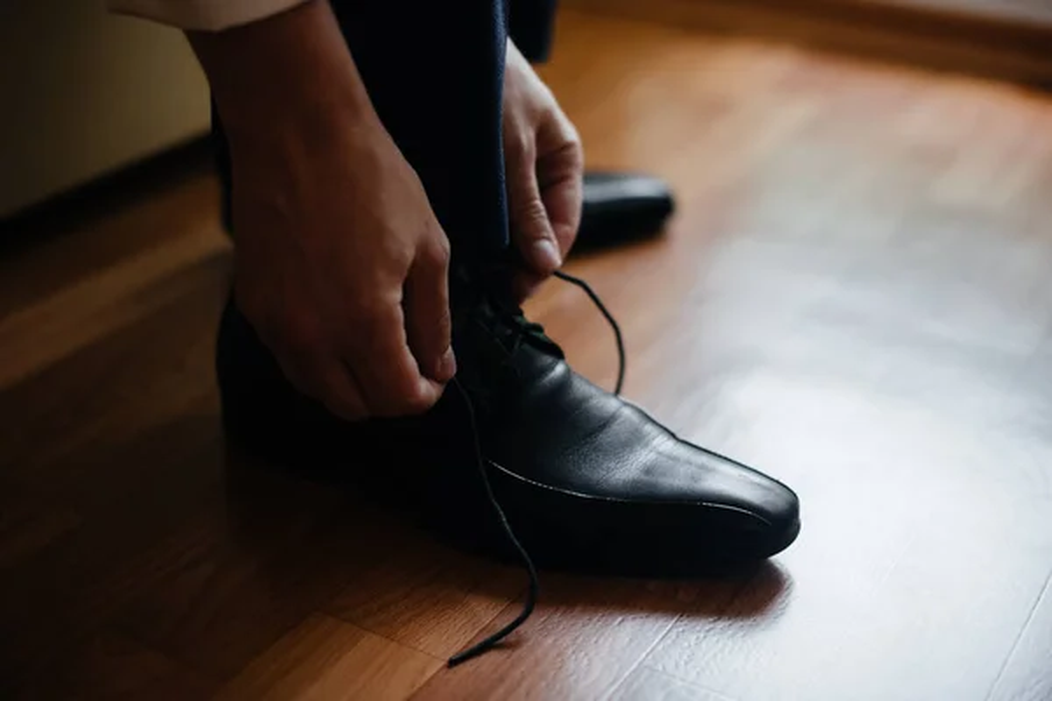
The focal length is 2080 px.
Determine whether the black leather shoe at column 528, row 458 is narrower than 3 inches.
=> No
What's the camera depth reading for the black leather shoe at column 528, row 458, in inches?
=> It's about 36.5 inches away.
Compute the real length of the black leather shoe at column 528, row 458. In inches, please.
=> Looks like 10.6 inches.
